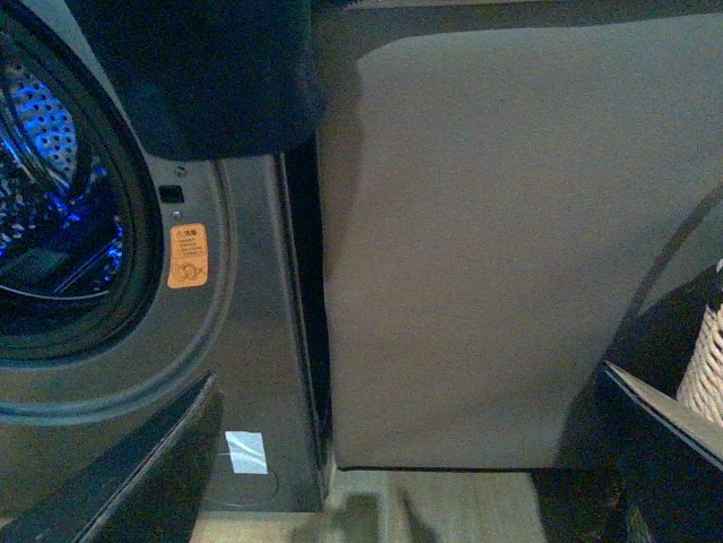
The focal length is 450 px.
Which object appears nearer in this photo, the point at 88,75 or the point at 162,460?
the point at 162,460

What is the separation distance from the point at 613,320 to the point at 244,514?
20.38 inches

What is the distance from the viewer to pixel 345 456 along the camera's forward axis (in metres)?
0.58

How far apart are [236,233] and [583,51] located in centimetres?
30.1

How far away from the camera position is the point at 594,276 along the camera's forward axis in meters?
0.41

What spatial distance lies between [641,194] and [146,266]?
1.422 ft

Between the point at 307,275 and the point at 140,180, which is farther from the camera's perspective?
the point at 307,275

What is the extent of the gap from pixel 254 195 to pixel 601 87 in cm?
27.6

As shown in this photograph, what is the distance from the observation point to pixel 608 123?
338mm

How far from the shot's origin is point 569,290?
1.361 ft

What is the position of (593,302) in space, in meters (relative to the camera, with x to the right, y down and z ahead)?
(0.217, 0.024, 0.419)

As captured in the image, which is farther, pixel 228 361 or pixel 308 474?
pixel 308 474

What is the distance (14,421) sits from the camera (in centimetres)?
53.0

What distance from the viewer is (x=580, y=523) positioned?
22.43 inches

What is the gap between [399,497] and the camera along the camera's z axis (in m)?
0.61

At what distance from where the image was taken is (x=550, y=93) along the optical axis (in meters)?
0.33

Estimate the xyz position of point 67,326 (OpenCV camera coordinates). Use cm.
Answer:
(-31.0, 5.2, 46.9)

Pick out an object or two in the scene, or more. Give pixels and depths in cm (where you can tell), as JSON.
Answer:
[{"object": "beige panel", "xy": [508, 249], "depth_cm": 39.8}, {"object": "woven wicker basket", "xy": [707, 373]}]
